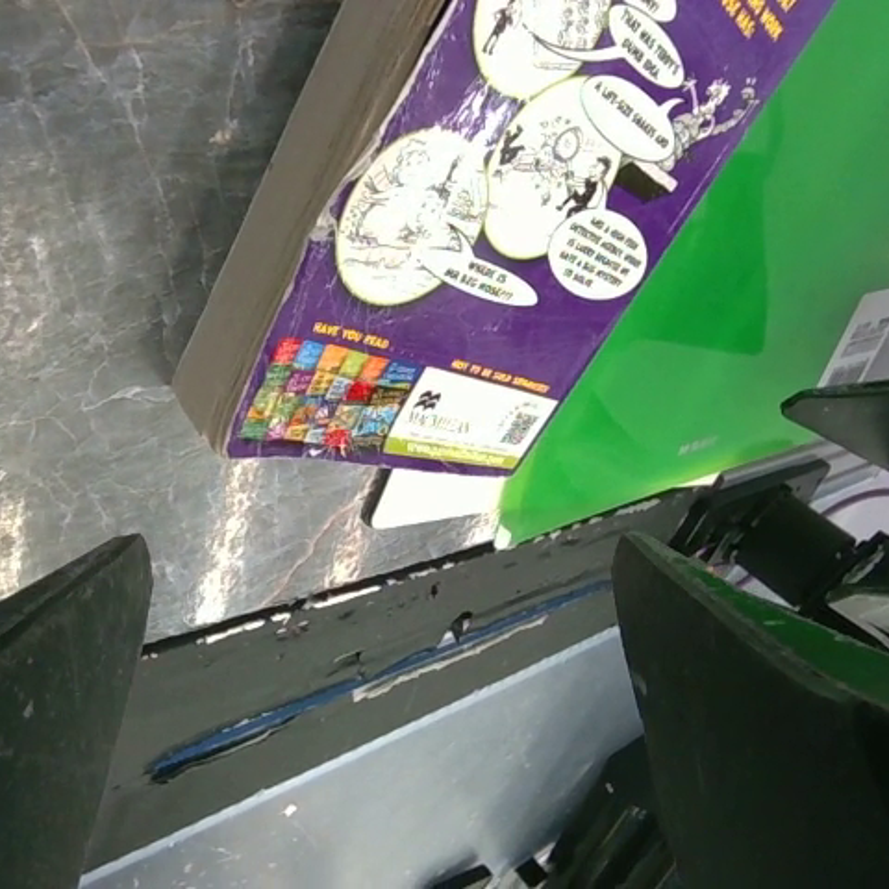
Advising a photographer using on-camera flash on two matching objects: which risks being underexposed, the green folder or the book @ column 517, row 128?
The green folder.

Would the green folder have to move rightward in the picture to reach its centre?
No.

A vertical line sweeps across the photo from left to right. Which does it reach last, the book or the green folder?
The green folder.

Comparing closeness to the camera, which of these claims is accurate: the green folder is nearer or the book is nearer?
The book is nearer.

